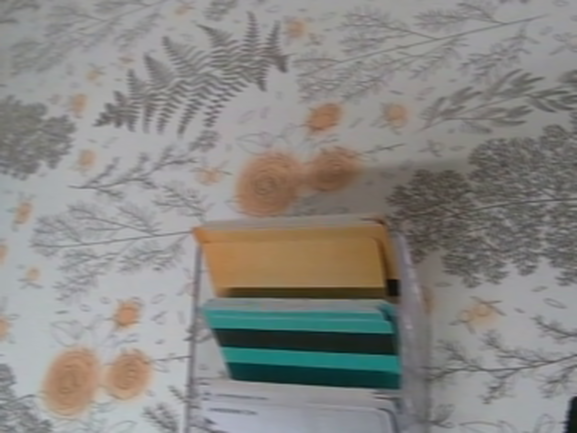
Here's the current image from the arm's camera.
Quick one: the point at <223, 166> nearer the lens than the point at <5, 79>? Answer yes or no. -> Yes
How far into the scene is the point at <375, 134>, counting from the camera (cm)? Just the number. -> 36.4
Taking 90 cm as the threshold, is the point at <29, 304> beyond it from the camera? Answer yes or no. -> No
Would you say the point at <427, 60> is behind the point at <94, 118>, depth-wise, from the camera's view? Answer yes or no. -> No
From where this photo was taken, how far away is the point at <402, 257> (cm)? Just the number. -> 27.1
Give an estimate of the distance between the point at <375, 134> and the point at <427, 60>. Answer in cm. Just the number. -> 5.8
